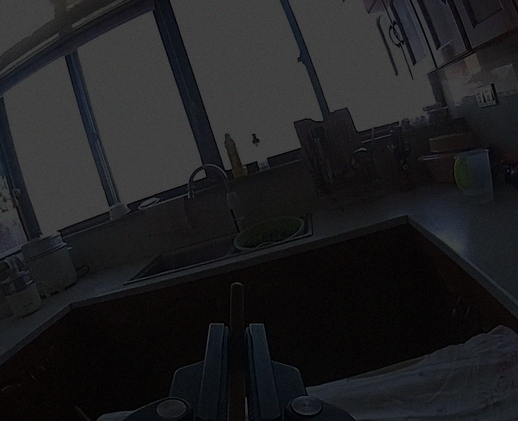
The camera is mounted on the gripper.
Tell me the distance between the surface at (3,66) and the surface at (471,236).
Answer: 276 cm
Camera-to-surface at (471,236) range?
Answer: 84 cm
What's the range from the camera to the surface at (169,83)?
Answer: 200 cm
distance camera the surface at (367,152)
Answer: 155 cm
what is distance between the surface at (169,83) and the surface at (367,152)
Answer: 116 cm
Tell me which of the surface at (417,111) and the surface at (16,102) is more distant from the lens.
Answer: The surface at (16,102)
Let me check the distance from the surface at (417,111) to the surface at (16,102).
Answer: 249 cm
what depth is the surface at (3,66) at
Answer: 200 cm
